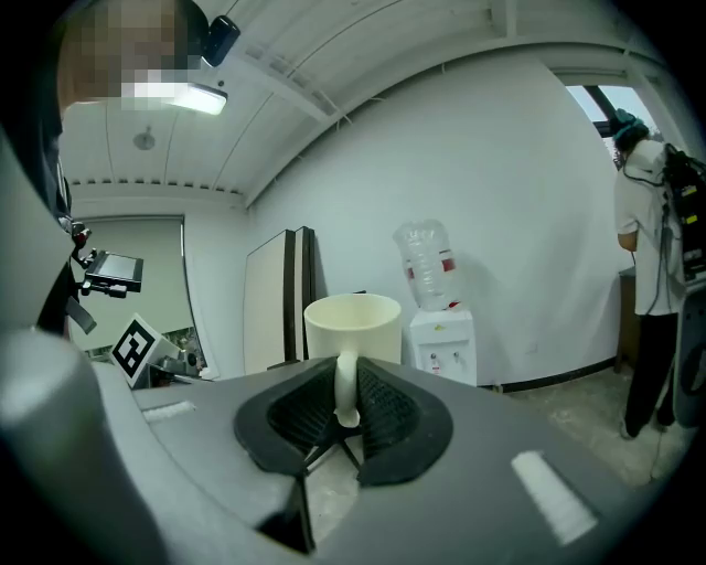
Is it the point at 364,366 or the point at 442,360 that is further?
the point at 442,360

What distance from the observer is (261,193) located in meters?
2.250

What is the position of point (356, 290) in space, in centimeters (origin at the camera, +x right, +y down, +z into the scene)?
(5.0, 8.8, 144.5)

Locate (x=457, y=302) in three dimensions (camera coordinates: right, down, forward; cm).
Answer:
(51.5, 10.8, 72.4)

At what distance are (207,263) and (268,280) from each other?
4.068 ft

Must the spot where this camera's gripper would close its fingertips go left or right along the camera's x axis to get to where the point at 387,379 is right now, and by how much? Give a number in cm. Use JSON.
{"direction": "right", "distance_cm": 2.6}

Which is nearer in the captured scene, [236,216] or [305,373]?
[305,373]

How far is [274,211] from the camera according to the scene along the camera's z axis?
6.793 ft

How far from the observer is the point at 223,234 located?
207.8 cm

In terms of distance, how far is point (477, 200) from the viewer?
0.868 meters

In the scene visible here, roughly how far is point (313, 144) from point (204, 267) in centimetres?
211.3

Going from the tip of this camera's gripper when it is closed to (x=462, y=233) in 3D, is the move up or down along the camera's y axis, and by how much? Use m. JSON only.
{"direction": "up", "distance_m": 0.364}

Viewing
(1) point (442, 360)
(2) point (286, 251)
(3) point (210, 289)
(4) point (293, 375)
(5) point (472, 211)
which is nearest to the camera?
(4) point (293, 375)

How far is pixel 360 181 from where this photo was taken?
4.335ft

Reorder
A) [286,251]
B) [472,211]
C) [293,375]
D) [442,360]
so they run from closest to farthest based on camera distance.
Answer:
[293,375]
[442,360]
[472,211]
[286,251]

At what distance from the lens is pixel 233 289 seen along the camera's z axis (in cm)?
208.0

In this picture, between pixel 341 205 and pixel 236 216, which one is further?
pixel 236 216

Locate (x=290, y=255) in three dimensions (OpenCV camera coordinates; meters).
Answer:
(-0.562, -0.235, 1.484)

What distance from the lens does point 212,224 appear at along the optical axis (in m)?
1.964

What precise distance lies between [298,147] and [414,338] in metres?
2.088

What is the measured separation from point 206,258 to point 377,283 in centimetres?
228.9

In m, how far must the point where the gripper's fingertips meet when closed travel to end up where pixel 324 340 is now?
0.017

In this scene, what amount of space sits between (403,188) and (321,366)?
1.347m

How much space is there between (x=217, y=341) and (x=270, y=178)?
2.279 meters

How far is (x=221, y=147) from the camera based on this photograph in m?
1.262

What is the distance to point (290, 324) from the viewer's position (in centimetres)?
133.5

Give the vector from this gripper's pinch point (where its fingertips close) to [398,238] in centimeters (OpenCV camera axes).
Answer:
(25.8, -27.4, 73.7)
